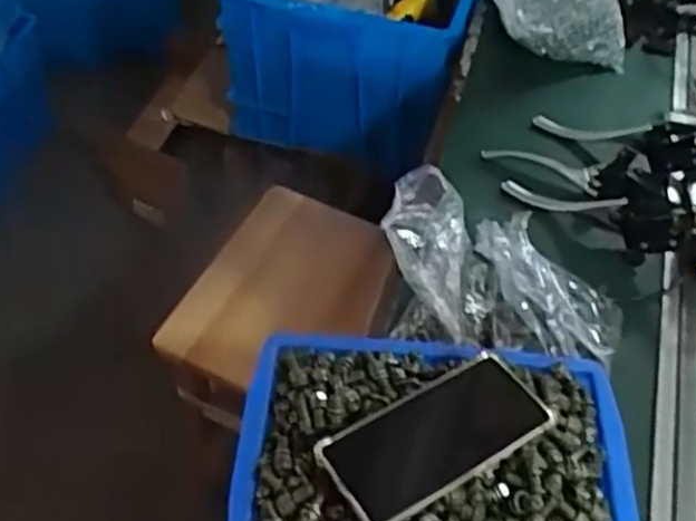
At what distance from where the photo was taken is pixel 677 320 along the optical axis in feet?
2.574

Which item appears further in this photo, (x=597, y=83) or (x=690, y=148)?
(x=597, y=83)

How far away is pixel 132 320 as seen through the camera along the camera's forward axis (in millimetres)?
1697

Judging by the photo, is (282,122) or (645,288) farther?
(282,122)

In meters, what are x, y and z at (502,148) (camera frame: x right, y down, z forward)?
(0.200, -0.144, 0.990)

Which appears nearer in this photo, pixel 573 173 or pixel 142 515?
pixel 573 173

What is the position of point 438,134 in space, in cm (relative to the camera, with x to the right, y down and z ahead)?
(11.6, -16.1, 97.8)

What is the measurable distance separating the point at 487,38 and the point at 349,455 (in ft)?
2.506

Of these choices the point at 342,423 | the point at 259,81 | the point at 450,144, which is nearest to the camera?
the point at 342,423

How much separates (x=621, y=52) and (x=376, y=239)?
0.423m

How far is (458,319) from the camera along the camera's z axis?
744 mm

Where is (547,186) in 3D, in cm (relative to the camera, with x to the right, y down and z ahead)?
(24.3, -9.0, 93.5)

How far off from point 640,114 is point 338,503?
75.4 centimetres

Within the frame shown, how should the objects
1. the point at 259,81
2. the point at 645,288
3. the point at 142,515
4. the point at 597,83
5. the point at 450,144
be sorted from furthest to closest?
the point at 142,515, the point at 259,81, the point at 597,83, the point at 450,144, the point at 645,288

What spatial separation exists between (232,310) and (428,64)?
0.487 metres

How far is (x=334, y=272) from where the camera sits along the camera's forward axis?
1.061 m

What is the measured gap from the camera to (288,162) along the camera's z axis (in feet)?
5.105

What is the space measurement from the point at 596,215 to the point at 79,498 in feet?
4.341

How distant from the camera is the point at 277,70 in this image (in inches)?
50.37

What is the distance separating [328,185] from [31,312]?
77.4cm

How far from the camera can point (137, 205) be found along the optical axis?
1.855 metres

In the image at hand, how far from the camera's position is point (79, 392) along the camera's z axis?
5.730 ft

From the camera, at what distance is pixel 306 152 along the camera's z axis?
1488 mm
